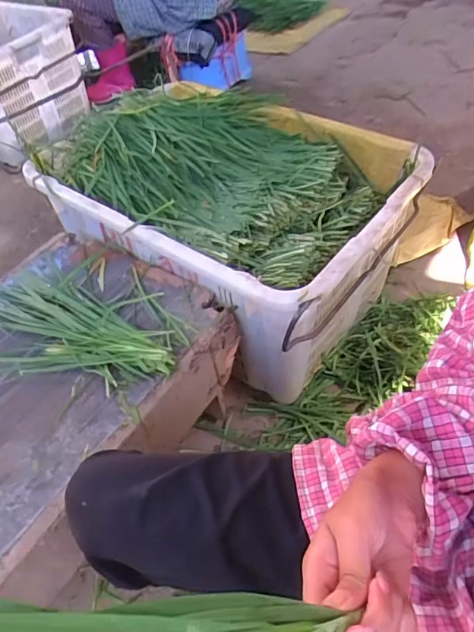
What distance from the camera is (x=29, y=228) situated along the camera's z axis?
1.36 meters

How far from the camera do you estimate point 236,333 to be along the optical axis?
775mm

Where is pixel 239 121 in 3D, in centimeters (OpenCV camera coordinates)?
(0.6, -40.4, 99.8)

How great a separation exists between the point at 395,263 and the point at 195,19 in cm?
97.0

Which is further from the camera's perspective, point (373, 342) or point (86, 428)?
point (373, 342)

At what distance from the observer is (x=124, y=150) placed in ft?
2.92

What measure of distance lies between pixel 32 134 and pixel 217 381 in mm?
1126

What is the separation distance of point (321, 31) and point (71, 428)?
2.14 meters

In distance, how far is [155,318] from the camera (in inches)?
29.94

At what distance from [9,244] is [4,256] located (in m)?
0.05

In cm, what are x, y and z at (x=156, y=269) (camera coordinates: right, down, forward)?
(-13.8, -8.0, 81.8)

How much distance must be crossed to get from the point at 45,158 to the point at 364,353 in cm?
71.9

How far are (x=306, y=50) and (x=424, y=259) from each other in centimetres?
119.0

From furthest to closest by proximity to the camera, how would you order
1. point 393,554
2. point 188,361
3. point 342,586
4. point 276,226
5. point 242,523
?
point 276,226 → point 188,361 → point 242,523 → point 393,554 → point 342,586

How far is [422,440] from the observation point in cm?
32.9

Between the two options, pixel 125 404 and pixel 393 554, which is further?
pixel 125 404

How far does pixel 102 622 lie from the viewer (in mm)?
186

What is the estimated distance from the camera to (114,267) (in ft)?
2.71

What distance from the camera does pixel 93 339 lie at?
2.275 feet

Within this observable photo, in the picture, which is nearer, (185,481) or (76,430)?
(185,481)

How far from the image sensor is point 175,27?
1431 mm

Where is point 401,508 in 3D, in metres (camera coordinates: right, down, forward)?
(0.104, 0.122, 0.303)

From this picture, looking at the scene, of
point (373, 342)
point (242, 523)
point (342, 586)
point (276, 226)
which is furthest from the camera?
point (373, 342)
